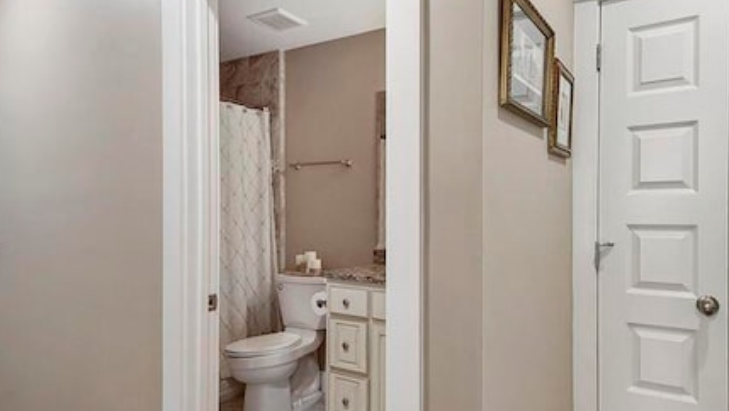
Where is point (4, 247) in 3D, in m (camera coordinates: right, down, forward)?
(-1.65, 0.20, 2.42)

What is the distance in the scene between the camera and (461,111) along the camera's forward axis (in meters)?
1.15

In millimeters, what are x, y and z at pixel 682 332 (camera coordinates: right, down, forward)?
(1100, 439, 1655)

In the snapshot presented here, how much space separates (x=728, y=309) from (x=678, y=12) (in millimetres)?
1014

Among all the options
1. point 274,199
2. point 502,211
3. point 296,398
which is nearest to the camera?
point 502,211

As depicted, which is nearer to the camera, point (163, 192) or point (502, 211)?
point (502, 211)

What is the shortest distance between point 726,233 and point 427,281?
1.13 meters

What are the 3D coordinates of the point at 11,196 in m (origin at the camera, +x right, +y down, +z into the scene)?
(-1.59, -0.03, 2.39)

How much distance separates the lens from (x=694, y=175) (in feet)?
5.40

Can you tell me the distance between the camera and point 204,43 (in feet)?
5.62

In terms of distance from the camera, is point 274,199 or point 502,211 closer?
point 502,211

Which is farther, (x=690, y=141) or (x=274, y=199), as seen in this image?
(x=274, y=199)

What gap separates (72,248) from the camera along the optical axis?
207 cm

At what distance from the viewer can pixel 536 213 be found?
147 centimetres

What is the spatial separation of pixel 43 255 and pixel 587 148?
7.38 feet

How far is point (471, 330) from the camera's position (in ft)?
3.68

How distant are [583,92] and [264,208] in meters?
2.31

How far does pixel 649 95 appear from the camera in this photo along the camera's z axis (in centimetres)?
173

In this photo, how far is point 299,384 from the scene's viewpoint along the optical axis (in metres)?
3.25

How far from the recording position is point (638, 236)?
1743 mm

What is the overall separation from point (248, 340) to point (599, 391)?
1.98 m

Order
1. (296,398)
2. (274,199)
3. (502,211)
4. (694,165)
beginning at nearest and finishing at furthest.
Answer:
1. (502,211)
2. (694,165)
3. (296,398)
4. (274,199)

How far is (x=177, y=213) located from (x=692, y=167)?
172 cm
